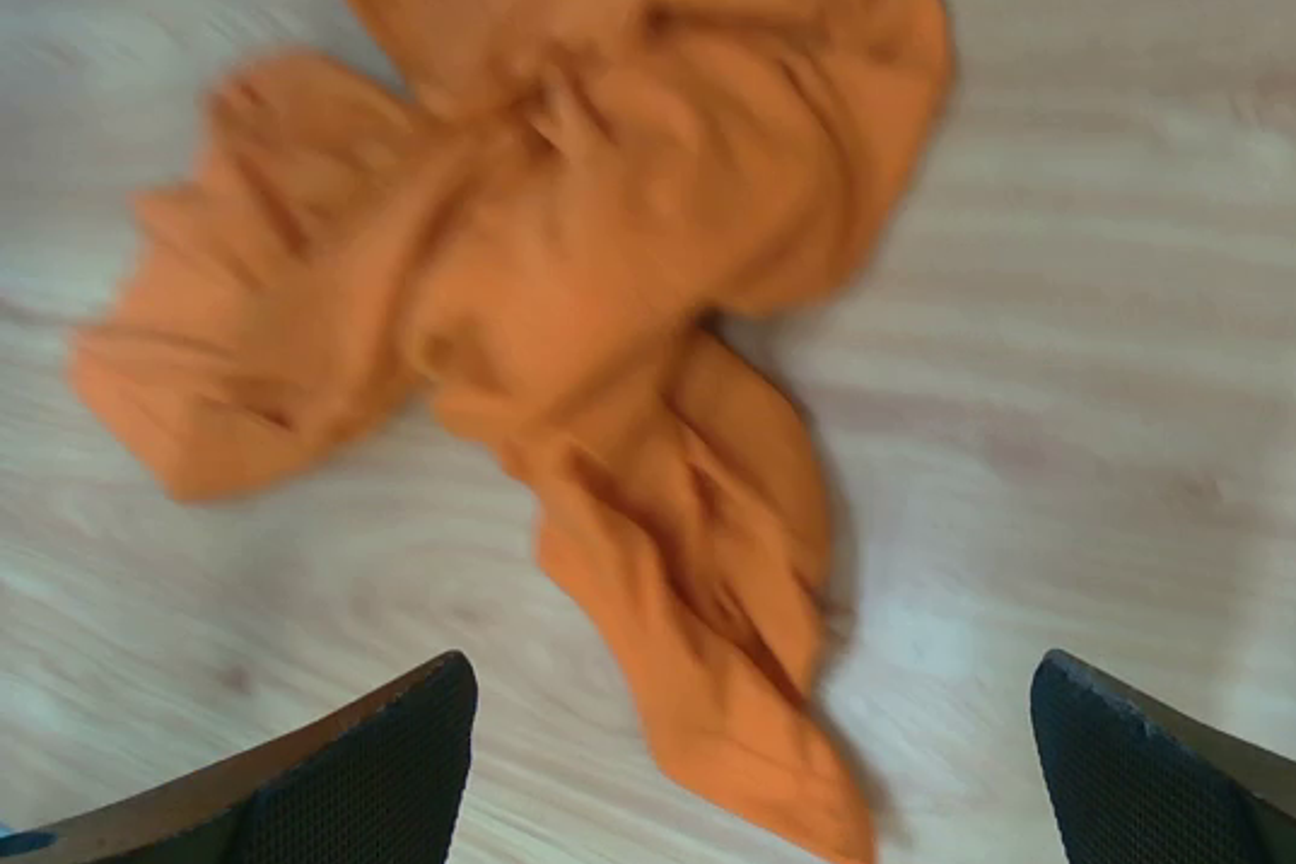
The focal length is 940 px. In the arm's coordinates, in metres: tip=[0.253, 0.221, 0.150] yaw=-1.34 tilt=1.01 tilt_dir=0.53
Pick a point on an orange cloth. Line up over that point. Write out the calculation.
Orange cloth: pixel (619, 158)
Spot straight below the gripper: (953, 654)
Offset right in the picture ≈ -0.071 m
Offset up in the picture ≈ 0.133 m
Picture right, in the arm's axes = (cos(yaw), sin(yaw)) = (cos(-1.34), sin(-1.34)) = (0.229, -0.973)
Picture up, in the arm's axes = (-sin(yaw), cos(yaw)) = (0.973, 0.229)
Move = offset right · picture right + offset up · picture up = -0.071 · (0.229, -0.973) + 0.133 · (0.973, 0.229) = (0.113, 0.100) m
Target = tip + move = (0.253, 0.221) + (0.113, 0.100) = (0.366, 0.321) m
Distance to move = √(0.113² + 0.100²) = 0.151 m
Lined up before the move (within 0.02 m)? 0.151 ≥ 0.02, so no
